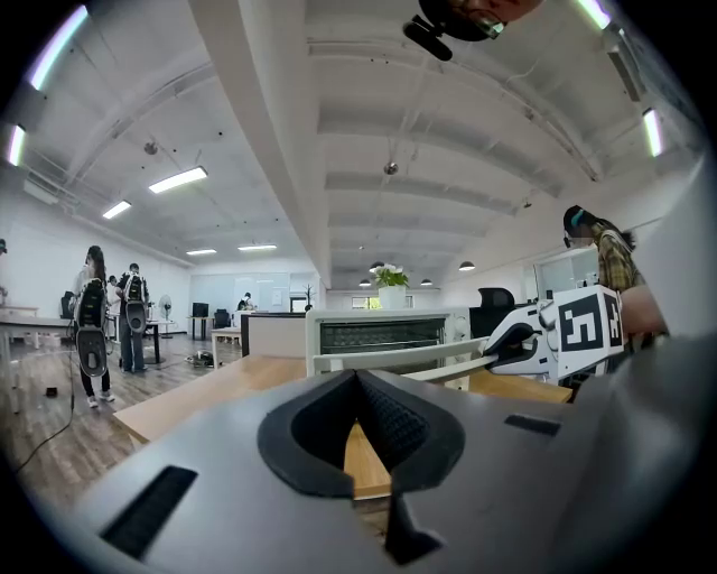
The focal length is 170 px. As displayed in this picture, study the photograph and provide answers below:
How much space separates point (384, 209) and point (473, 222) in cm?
302.6

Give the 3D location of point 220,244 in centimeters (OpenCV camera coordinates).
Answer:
(-458.7, -147.9, 475.9)

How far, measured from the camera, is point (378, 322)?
379 millimetres

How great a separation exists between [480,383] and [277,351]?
1010 mm

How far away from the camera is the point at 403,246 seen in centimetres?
585.7

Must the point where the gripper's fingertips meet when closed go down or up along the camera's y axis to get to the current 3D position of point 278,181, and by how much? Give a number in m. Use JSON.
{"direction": "up", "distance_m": 1.003}

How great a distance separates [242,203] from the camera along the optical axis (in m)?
3.506

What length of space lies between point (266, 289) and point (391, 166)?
189.92 inches

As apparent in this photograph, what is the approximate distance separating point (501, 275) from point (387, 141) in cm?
530.1

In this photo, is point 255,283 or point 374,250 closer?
point 255,283

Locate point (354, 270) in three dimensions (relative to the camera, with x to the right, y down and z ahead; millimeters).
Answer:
(-23, -662, 6293)

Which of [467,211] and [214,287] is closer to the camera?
[467,211]

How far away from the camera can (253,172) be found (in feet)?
8.677

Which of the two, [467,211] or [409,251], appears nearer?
[467,211]

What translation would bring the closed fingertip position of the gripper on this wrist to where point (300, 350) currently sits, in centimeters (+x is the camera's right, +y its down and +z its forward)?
(-32.9, 31.4, 83.0)

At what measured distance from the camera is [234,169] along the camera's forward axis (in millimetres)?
2460

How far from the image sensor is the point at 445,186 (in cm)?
324.6

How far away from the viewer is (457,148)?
2.070m

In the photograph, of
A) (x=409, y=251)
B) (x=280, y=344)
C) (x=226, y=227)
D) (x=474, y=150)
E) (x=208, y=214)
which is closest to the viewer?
(x=280, y=344)

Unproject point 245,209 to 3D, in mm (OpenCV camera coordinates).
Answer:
(-2870, -2089, 3754)

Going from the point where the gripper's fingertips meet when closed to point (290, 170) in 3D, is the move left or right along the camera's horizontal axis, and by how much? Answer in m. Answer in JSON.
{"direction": "left", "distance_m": 0.568}

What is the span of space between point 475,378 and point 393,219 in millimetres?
4909

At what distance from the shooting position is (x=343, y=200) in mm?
3870

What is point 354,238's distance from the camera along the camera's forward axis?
552.5 centimetres

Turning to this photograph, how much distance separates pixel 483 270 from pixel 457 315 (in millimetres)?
6458

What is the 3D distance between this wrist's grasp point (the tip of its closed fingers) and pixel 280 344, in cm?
97.9

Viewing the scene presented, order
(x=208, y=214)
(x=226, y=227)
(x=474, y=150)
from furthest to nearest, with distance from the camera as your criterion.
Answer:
(x=226, y=227), (x=208, y=214), (x=474, y=150)
